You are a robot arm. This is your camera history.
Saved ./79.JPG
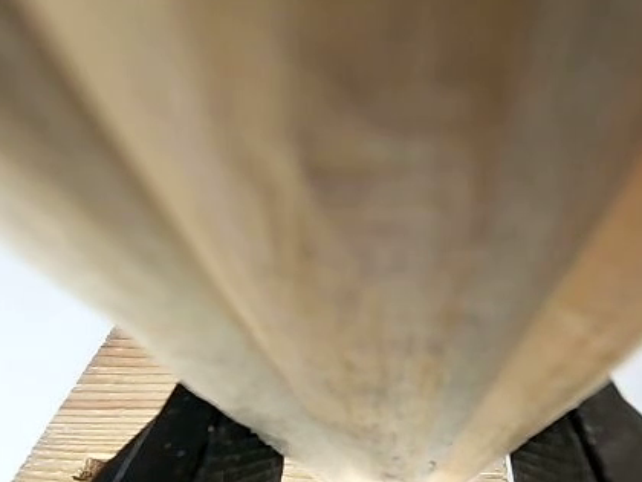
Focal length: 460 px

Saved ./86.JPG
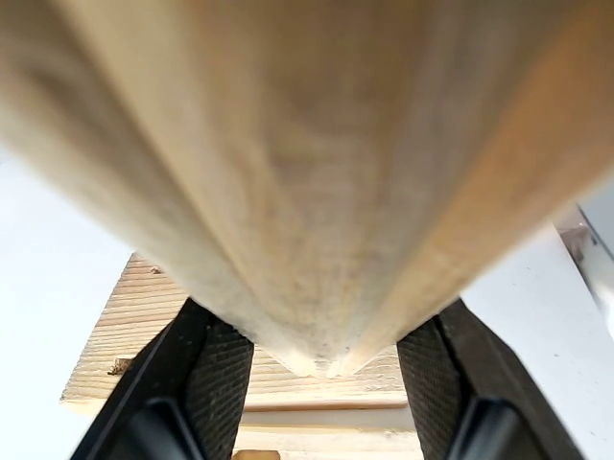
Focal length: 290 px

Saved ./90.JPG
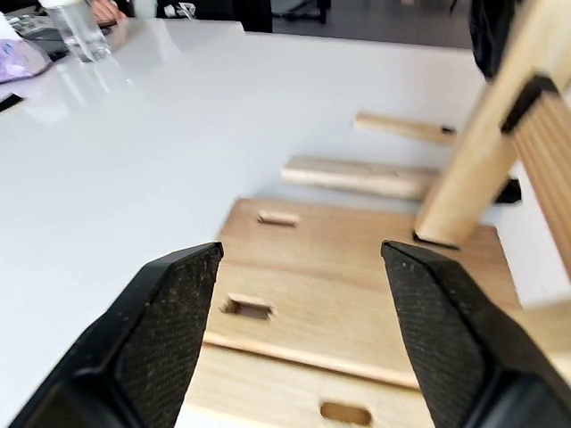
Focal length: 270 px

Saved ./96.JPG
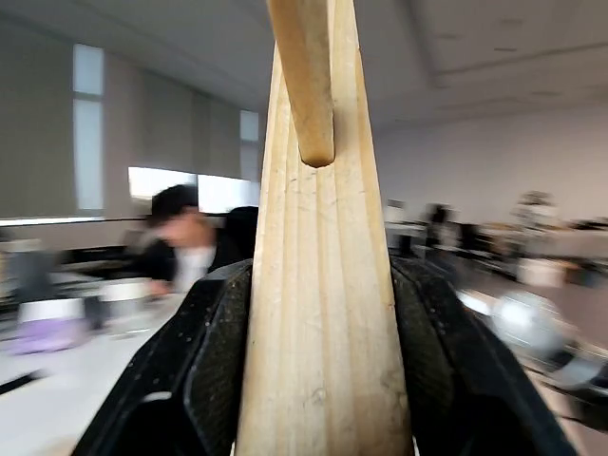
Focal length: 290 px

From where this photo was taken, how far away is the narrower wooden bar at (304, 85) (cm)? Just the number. 6.9
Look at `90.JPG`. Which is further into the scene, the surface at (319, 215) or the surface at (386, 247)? surface at (319, 215)
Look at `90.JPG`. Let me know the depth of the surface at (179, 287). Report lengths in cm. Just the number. 7.0
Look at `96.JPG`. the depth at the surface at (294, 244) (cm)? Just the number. 8.0
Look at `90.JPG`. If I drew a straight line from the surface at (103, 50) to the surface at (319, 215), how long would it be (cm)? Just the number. 68.4
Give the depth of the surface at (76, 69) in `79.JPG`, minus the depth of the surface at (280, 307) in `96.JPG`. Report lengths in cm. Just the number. -3.3
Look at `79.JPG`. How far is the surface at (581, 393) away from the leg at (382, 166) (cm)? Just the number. 4.4
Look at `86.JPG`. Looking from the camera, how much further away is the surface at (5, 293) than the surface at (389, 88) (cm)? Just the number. 26.8
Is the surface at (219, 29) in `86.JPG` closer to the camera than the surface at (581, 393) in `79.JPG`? yes
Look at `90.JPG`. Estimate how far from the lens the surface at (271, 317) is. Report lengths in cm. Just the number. 19.7
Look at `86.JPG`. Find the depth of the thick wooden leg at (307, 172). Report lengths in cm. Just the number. 3.9
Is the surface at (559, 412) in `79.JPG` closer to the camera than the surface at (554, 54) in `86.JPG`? no
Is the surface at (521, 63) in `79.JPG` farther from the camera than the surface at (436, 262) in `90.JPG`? no
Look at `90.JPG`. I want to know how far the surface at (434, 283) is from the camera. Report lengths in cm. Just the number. 6.6
